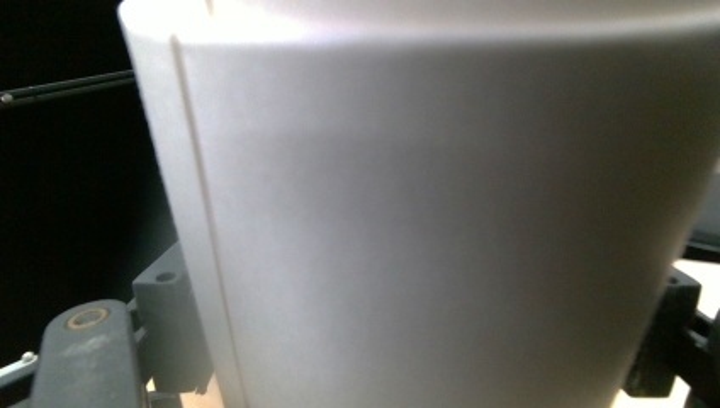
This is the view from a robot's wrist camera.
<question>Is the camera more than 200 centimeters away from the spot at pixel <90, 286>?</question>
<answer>no</answer>
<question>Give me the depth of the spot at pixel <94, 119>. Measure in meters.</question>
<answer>around 1.069 meters</answer>
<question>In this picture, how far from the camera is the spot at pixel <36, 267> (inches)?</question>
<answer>around 39.1 inches</answer>
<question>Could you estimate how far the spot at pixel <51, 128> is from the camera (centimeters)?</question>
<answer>around 99.5 centimeters</answer>
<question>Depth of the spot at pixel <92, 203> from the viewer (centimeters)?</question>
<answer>around 108.3 centimeters</answer>
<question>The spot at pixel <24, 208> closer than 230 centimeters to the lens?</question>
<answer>yes</answer>
